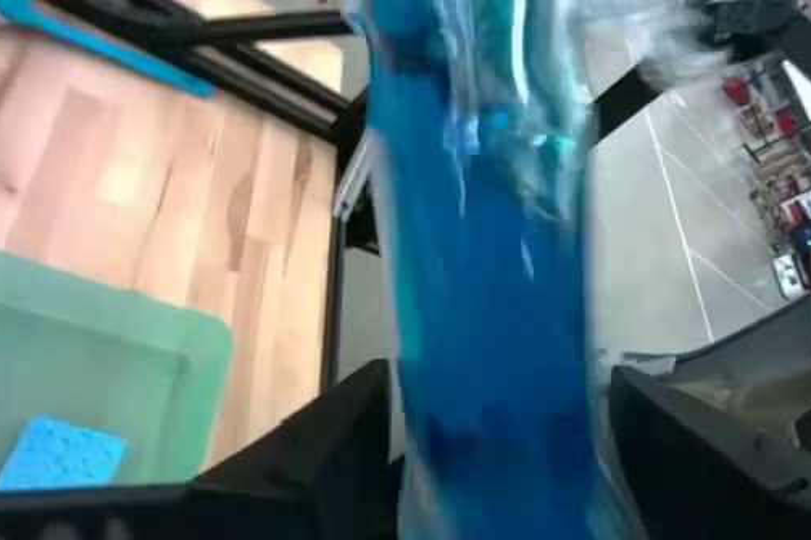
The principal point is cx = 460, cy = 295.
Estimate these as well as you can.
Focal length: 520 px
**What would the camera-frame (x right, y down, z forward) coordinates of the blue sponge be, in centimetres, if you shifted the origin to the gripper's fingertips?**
(-29.3, 9.4, 25.0)

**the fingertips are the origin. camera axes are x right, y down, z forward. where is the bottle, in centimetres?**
(-0.5, -2.2, -2.3)

